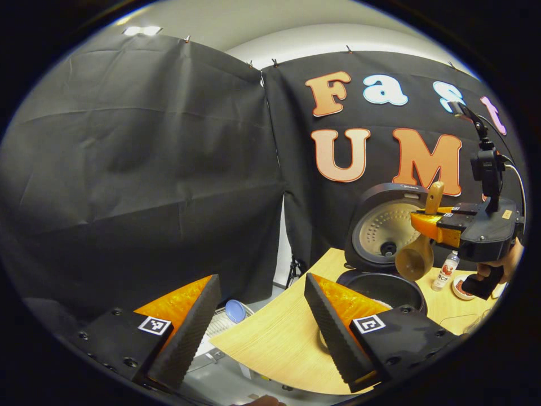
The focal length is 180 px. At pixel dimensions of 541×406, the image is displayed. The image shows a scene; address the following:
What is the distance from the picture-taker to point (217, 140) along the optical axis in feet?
2.493

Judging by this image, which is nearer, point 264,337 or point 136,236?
point 264,337

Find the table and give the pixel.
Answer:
(280, 344)

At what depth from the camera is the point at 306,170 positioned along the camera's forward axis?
115.5 cm

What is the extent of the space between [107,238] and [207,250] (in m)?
0.453

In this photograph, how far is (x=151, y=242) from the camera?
1.681 ft

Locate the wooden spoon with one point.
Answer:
[418, 254]

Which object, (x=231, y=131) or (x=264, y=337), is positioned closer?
(x=264, y=337)

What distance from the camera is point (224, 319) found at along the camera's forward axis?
3.509ft

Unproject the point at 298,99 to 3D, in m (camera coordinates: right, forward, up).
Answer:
(0.202, 1.008, 0.781)

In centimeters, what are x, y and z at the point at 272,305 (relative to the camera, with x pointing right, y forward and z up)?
(1.3, 50.5, -38.4)

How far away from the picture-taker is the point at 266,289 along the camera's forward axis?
1.403 metres

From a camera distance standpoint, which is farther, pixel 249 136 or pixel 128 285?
pixel 249 136

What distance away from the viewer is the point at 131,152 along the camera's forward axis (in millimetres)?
430

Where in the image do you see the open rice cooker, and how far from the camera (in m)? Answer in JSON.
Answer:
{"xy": [385, 265], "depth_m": 0.388}

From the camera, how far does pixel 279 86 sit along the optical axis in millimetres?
1068

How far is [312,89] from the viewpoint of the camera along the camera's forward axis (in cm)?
91.8

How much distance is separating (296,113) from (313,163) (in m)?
0.425

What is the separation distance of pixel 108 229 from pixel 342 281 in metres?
0.685

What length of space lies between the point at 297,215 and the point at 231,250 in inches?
22.33
